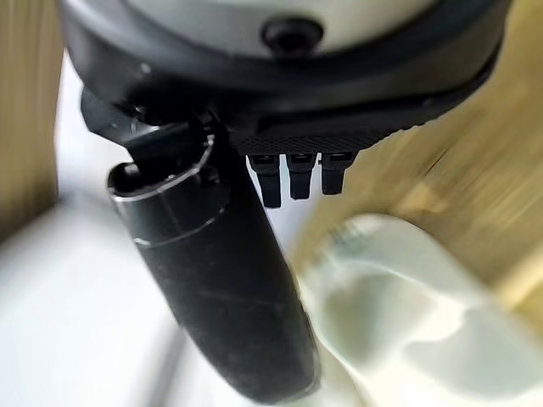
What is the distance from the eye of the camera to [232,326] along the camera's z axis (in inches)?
2.71

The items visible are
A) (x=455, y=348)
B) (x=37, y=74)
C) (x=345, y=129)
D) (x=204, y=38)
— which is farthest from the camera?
(x=37, y=74)

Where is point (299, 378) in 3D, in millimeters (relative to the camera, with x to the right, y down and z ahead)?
(9, 53, 81)

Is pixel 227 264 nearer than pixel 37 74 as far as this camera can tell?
Yes

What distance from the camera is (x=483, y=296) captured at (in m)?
0.15

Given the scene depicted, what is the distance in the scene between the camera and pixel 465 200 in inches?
7.96

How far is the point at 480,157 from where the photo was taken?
0.20 meters

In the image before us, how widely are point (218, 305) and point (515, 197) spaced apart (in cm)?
20.2

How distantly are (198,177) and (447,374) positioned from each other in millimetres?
205

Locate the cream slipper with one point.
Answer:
(407,331)

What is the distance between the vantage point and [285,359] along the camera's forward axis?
0.08 metres

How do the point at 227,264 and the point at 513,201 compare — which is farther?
the point at 513,201

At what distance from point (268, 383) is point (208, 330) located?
29mm

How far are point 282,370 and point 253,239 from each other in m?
0.04

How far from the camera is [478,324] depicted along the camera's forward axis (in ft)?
0.50

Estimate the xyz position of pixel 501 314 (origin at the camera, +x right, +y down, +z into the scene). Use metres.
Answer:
(0.134, 0.059, 0.147)

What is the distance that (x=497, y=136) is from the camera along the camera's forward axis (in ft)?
0.60

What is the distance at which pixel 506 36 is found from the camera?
6.36 inches
